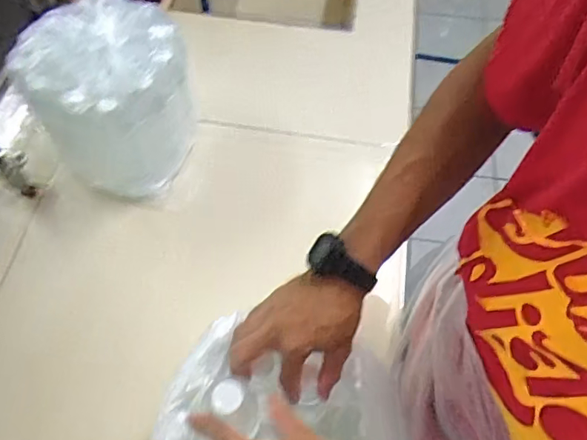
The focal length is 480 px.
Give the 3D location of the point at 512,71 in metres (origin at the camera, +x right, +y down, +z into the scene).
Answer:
(0.158, -0.107, 0.358)

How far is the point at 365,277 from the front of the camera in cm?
45.4

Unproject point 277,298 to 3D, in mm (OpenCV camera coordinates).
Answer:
(-17, 79, 474)

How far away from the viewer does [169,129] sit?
725 mm

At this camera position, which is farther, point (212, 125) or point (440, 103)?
point (212, 125)

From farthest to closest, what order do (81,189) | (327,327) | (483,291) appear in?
(81,189) → (327,327) → (483,291)

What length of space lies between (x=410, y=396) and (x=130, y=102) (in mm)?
515

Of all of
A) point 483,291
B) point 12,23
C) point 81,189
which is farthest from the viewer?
point 12,23

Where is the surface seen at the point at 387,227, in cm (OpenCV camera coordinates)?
(8.9, 0.7, 45.8)

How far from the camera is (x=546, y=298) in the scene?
31.0 cm

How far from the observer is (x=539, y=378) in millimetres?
321

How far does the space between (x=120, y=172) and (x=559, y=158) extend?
64.3 centimetres

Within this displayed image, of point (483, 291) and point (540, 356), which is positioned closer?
point (540, 356)

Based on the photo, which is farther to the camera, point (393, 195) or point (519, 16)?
point (393, 195)

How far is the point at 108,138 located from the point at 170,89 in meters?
0.117

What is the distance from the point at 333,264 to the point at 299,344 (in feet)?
0.265

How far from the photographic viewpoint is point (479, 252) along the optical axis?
391 mm

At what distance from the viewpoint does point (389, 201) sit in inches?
18.15

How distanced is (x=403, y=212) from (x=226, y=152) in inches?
17.99

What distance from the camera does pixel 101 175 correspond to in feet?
2.497

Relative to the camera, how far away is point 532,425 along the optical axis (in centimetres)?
32.3

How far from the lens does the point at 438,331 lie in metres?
0.489

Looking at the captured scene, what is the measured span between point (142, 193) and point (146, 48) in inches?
9.29
